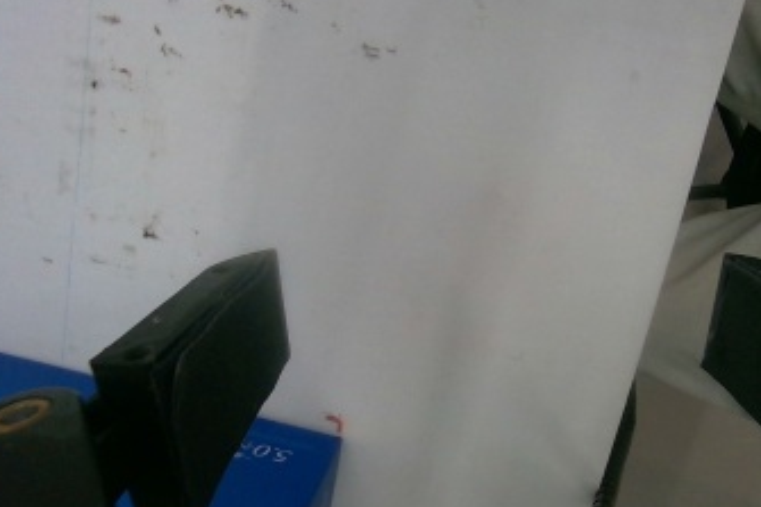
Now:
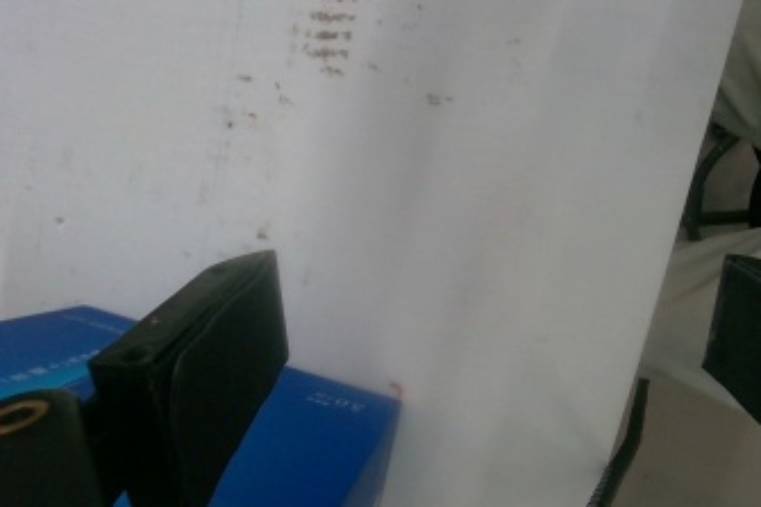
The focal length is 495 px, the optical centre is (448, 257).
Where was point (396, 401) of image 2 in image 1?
[335, 437]
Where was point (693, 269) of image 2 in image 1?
[677, 256]
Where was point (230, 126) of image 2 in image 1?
[95, 85]
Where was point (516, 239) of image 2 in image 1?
[482, 234]
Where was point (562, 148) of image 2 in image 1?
[539, 116]
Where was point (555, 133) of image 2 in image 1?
[530, 96]
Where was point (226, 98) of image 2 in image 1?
[86, 47]
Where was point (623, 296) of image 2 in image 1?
[614, 302]
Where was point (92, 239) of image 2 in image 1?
out of view
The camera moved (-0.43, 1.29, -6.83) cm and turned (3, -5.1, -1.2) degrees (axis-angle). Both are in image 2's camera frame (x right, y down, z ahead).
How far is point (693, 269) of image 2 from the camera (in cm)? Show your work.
In image 1: (677, 256)
Lens distortion: small
Corrected for the turn = (677, 256) rotated by (-3, 5.1, 1.2) degrees = (733, 288)
Parallax in x = 733 - 693 = 40 px
Pixels from centre = 733 - 448 = 285 px
Depth = (focal length * move right - pixels from centre * move ahead) / parallax = (495 * (-0.43) - 285 * (-6.83)) / 40 = (-212.85 - (-1946.55)) / 40 = 1733.7 / 40 = 43.3 cm
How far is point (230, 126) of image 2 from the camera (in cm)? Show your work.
In image 1: (95, 85)
Lens distortion: small
Corrected for the turn = (95, 85) rotated by (-3, 5.1, 1.2) degrees = (166, 116)
Parallax in x = 166 - 230 = -64 px
Pixels from centre = 166 - 448 = -282 px
Depth = (focal length * move right - pixels from centre * move ahead) / parallax = (495 * (-0.43) - (-282) * (-6.83)) / (-64) = (-212.85 - 1926.06) / (-64) = -2138.91 / (-64) = 33.4 cm
